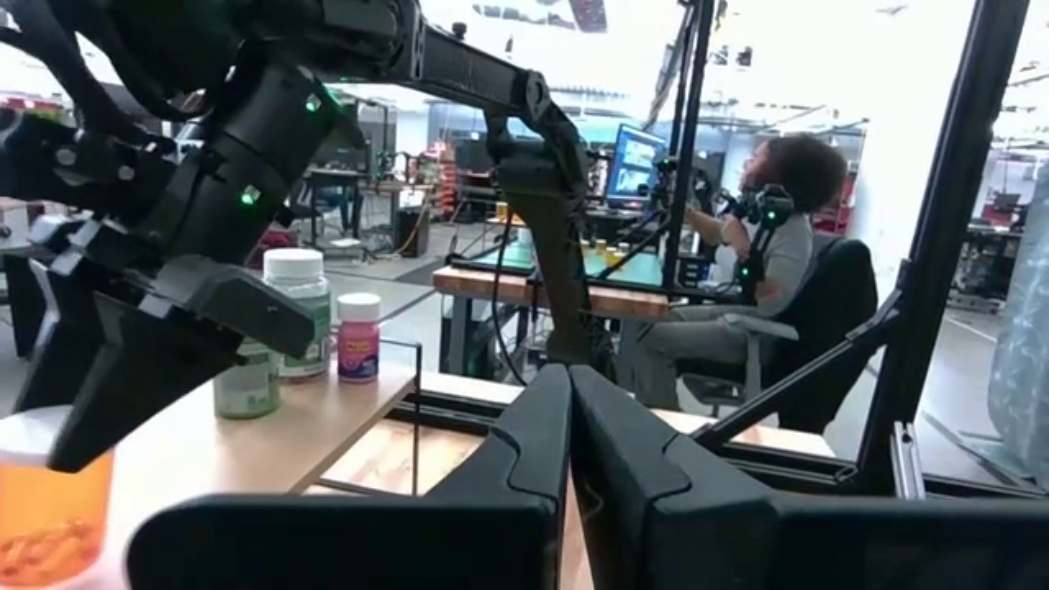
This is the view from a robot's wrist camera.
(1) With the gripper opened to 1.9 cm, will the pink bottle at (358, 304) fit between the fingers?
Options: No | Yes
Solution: No
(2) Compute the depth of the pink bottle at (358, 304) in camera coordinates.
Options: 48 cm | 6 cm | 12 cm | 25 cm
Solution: 48 cm
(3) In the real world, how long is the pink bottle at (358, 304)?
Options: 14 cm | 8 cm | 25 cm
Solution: 8 cm
